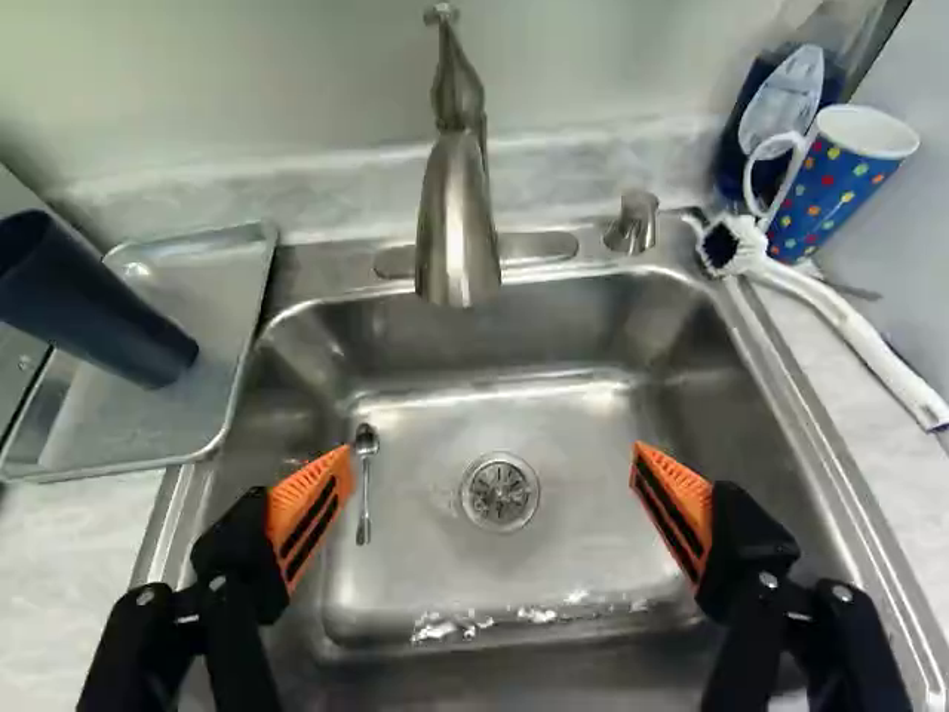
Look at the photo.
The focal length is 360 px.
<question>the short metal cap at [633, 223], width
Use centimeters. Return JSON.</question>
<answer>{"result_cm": 5.0}</answer>
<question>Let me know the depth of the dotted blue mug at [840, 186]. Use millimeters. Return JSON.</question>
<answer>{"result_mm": 326}</answer>
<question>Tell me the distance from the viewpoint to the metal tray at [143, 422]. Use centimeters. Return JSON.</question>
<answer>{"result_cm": 35.9}</answer>
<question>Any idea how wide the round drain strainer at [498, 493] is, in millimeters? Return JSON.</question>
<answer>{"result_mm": 110}</answer>
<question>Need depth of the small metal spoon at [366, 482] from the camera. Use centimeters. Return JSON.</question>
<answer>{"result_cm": 53.2}</answer>
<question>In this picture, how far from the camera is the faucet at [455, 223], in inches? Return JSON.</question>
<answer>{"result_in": 7.6}</answer>
